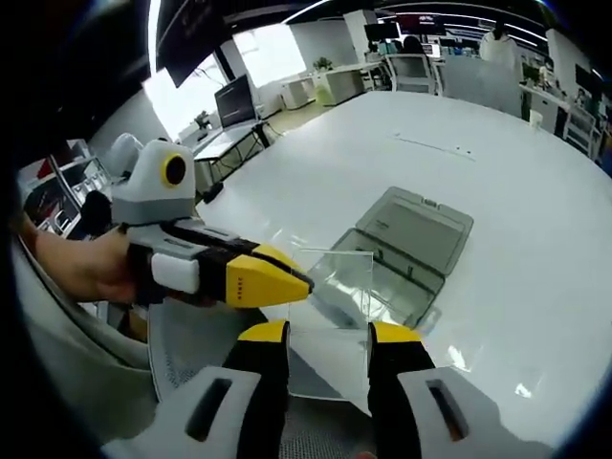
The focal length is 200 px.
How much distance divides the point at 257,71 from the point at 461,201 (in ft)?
16.231

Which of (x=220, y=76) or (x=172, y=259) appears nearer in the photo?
(x=172, y=259)

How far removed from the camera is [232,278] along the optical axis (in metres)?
0.099

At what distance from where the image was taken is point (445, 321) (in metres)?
0.215

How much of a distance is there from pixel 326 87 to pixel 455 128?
11.773ft

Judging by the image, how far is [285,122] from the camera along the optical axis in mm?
3392

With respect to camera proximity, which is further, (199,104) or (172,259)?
(199,104)

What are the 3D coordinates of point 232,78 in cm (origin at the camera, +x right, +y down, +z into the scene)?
(-42.5, -73.2, 67.8)

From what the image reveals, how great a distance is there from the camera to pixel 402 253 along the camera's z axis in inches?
10.43

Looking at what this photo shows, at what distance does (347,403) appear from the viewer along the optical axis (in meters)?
0.186

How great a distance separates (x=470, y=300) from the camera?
0.216 meters

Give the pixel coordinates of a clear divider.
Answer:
(330,296)

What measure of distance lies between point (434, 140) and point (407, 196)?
0.320 meters

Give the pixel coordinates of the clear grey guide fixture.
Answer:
(407,239)

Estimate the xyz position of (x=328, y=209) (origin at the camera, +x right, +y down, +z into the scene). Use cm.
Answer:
(1.3, -4.8, 41.9)

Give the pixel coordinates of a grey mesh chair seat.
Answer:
[182, 354]

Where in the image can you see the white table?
(497, 183)

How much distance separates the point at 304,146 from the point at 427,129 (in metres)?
0.435

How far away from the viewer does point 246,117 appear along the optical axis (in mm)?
755

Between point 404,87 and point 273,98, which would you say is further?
point 273,98

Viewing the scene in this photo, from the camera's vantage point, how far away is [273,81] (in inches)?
142.04
